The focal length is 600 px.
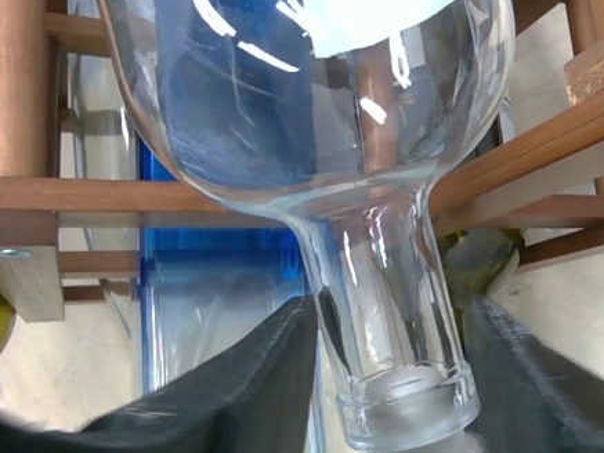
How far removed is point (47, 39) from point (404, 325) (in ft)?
0.407

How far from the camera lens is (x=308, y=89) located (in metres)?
0.111

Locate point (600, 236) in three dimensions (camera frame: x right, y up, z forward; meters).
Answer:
(0.117, -0.004, 0.222)

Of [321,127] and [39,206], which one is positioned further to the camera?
[39,206]

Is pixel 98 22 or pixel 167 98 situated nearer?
pixel 167 98

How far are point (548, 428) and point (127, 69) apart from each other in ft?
0.335

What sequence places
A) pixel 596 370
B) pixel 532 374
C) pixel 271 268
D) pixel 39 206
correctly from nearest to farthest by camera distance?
1. pixel 532 374
2. pixel 39 206
3. pixel 271 268
4. pixel 596 370

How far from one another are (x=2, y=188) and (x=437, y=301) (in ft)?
0.351

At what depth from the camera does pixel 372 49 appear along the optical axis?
0.356 feet

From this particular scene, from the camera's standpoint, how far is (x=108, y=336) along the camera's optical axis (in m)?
0.445

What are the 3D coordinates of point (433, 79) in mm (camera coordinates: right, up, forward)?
(25, 28, 111)

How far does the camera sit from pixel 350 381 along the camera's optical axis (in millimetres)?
126

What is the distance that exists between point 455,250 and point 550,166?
13.1 cm

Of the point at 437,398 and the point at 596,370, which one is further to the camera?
the point at 596,370

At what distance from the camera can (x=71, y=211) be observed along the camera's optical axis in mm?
158

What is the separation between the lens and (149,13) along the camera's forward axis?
11.7 cm

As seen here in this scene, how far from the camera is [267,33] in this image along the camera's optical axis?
0.359 ft

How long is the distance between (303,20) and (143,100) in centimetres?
3.7

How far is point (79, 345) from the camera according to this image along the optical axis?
45.4cm

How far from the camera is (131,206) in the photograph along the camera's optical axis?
16.2 cm

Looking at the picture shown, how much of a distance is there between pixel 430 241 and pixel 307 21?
0.172ft

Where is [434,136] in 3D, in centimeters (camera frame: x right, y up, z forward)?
(2.6, 1.8, 11.6)

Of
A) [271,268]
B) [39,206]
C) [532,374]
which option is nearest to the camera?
[532,374]
